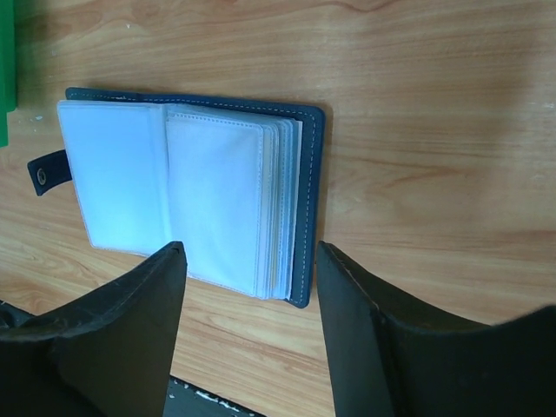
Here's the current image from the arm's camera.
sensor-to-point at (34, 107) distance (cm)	24.9
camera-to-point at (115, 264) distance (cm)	27.7
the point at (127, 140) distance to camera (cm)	19.6
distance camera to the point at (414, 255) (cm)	16.8
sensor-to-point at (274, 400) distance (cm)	25.1
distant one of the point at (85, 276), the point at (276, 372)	point at (85, 276)
